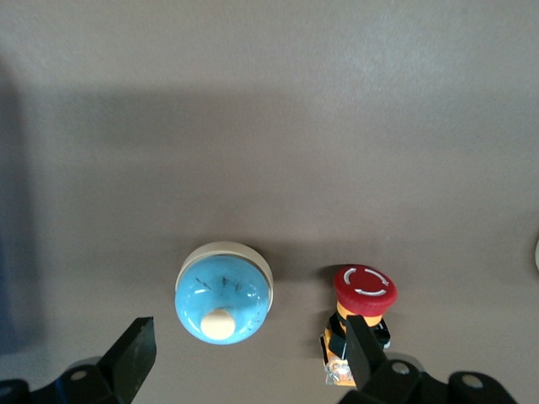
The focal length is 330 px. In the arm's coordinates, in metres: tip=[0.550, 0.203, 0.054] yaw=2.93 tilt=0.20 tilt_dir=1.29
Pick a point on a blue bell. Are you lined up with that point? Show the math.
Blue bell: at (224, 302)
Where the gripper would land: (253, 290)
Offset right in the image ~ -0.016 m
Offset up in the image ~ -0.005 m
Image right, in the arm's axes = (cos(yaw), sin(yaw)) = (cos(2.93), sin(2.93)) = (-0.978, 0.210)
Image up, in the arm's axes = (-sin(yaw), cos(yaw)) = (-0.210, -0.978)
Move = offset right * image right + offset up * image up = -0.016 * (-0.978, 0.210) + (-0.005) * (-0.210, -0.978) = (0.017, 0.002) m
Goal = tip + move = (0.550, 0.203) + (0.017, 0.002) = (0.567, 0.205) m
Distance to move = sqrt(0.017**2 + 0.002**2) = 0.017 m
Lined up (within 0.02 m)? 0.017 < 0.02, so yes
